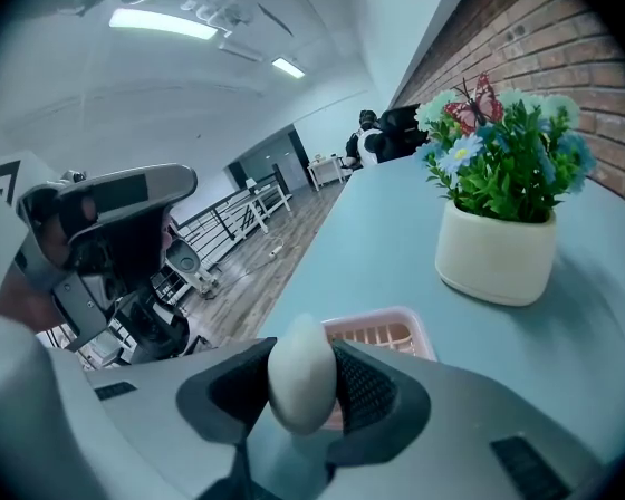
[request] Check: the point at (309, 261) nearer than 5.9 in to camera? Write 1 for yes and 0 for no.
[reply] 0
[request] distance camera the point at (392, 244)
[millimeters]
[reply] Maybe 260 mm.
